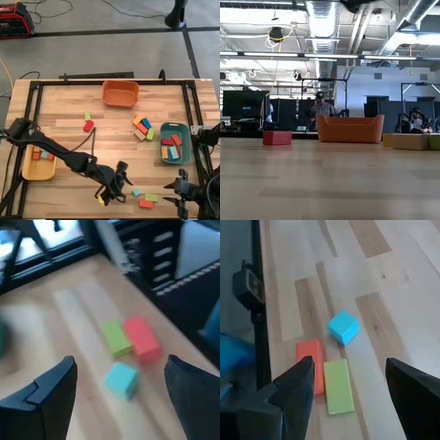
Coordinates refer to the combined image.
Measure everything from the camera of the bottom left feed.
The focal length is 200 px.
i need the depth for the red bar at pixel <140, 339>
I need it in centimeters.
26.2 cm
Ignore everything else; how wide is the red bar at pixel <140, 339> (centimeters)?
3.3 cm
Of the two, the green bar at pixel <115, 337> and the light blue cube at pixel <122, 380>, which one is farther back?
the green bar
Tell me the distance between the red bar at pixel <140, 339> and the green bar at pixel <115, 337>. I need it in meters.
0.043 m
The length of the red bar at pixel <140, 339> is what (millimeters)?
72 mm
